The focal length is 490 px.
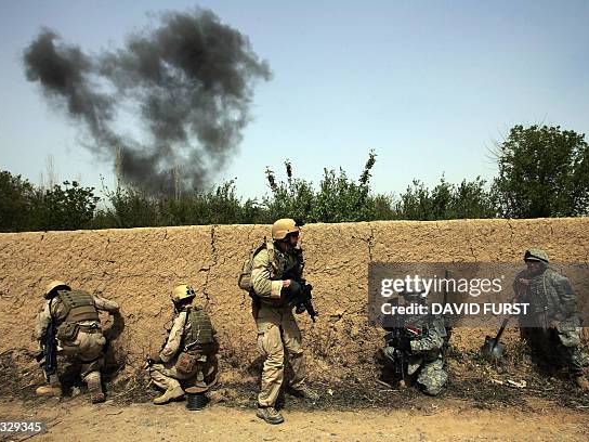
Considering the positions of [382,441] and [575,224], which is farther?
[575,224]

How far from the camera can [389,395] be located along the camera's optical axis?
15.3 feet

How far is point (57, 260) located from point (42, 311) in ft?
2.84

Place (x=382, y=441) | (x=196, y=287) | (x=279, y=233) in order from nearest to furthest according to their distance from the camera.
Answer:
(x=382, y=441) → (x=279, y=233) → (x=196, y=287)

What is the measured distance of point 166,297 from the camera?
217 inches

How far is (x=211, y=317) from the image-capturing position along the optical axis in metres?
5.41

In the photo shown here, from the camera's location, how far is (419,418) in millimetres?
4224

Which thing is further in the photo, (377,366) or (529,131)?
(529,131)

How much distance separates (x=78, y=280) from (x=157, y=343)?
1.21 m

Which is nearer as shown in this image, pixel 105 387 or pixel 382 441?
pixel 382 441

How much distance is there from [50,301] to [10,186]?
199 inches

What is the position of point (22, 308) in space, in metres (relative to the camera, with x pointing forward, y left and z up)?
(5.75, 3.14, -1.01)

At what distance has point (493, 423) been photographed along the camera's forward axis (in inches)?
160

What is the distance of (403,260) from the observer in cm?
525

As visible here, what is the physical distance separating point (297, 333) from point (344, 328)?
30.6 inches

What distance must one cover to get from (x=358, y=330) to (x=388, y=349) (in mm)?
441

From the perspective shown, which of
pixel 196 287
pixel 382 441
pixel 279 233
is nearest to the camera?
pixel 382 441

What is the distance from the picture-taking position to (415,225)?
528cm

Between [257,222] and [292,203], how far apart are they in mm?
626

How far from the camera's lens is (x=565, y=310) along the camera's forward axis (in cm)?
471

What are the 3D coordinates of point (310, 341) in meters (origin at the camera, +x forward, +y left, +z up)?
(5.25, -0.17, -1.29)

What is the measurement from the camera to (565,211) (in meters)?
7.46

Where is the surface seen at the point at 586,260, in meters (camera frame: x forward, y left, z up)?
(5.12, -3.10, -0.42)
